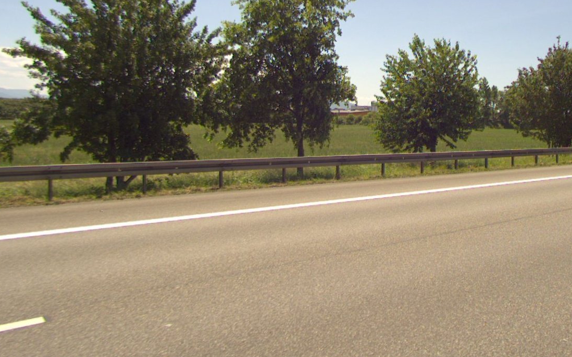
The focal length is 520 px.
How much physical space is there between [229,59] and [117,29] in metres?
5.96

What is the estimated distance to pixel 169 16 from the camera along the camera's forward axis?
16281 mm

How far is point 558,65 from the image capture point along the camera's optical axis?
102 feet

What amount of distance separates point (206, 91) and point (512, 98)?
72.6 feet

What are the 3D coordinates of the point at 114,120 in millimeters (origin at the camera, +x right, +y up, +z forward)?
(-4686, 1565, 14963)

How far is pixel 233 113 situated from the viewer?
20.0 m

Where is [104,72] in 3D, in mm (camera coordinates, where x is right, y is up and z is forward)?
(-4823, 2791, 14498)

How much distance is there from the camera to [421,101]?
24.6 m

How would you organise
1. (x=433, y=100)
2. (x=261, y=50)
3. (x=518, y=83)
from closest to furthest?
(x=261, y=50) → (x=433, y=100) → (x=518, y=83)

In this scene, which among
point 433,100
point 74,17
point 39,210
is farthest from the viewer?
point 433,100

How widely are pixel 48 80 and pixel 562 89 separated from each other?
91.4ft

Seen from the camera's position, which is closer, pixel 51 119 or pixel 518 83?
pixel 51 119

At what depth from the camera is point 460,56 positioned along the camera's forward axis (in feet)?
85.4

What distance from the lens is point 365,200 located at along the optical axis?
10.9 meters

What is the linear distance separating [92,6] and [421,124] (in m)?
15.5

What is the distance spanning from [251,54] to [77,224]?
38.5 ft

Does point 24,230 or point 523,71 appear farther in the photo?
point 523,71

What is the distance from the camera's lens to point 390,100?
2519 cm

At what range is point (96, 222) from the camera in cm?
863

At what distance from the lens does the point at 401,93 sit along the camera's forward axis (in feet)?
89.1

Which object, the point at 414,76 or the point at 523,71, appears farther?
the point at 523,71

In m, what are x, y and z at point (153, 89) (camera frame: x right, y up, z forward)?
(-4.05, 2.68, 16.50)

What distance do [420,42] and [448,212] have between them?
761 inches
